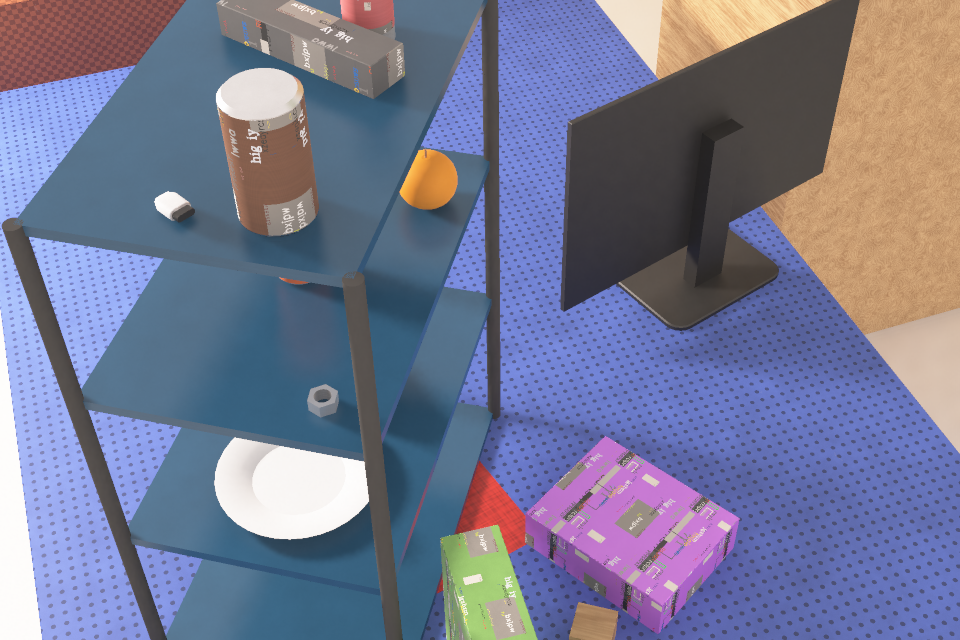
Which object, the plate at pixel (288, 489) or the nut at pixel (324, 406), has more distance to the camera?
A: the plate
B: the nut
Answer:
A
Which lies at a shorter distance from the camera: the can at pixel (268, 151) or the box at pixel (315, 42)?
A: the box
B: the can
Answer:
B
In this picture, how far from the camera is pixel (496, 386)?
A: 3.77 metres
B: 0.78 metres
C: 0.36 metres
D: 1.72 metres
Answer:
D
